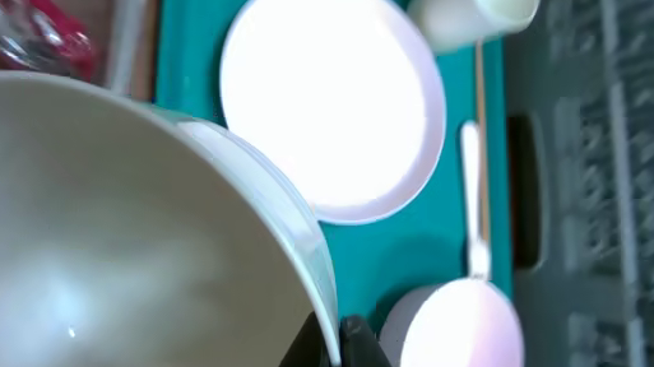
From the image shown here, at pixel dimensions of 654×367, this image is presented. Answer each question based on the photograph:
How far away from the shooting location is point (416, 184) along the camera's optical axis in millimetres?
331

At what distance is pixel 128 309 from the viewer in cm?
13.6

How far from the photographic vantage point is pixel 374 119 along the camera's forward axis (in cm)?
33.0

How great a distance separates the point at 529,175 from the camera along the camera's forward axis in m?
0.39

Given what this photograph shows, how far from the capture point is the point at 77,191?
12.3cm

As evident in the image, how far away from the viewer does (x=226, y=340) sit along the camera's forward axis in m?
0.13

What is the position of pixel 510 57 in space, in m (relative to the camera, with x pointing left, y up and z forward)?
(-0.185, 0.126, 0.411)

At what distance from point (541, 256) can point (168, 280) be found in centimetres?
34.9

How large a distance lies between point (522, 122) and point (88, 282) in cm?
39.0

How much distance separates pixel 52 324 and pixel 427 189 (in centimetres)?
28.9

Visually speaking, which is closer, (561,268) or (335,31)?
(335,31)

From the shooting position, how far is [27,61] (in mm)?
233

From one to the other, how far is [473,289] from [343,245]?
10.9 cm

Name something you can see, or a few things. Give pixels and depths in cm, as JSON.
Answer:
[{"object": "white bowl", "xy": [79, 247], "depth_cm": 13.1}]

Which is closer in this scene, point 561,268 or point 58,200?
point 58,200

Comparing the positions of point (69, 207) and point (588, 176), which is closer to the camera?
point (69, 207)

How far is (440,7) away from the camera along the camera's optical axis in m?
0.32

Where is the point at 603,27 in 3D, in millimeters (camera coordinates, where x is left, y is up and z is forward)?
(-233, 131, 340)
